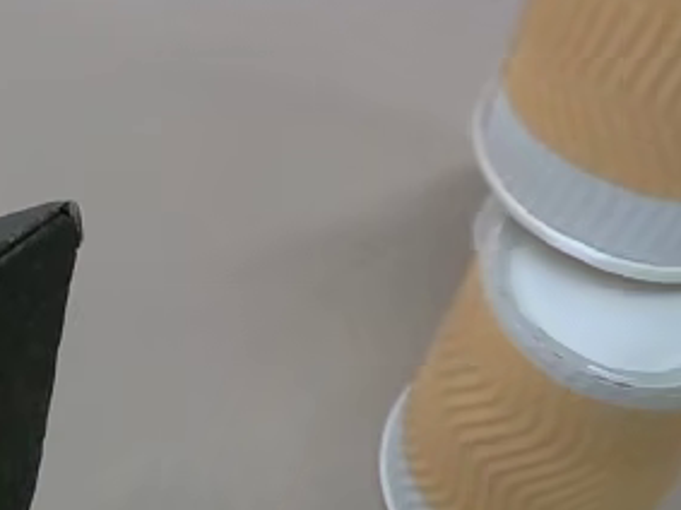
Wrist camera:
[INFO] point (480, 311) depth from viewpoint: 18.8 cm.
[INFO] camera range to point (273, 273): 28.5 cm.
[INFO] extra depth of point (184, 472) over point (537, 15): 8.5 cm.
[INFO] point (595, 186) or point (622, 453) farther away: Point (622, 453).
[INFO] lens-to-point (321, 443) distance: 25.4 cm.
[INFO] line length point (321, 443) to point (595, 186): 11.9 cm.
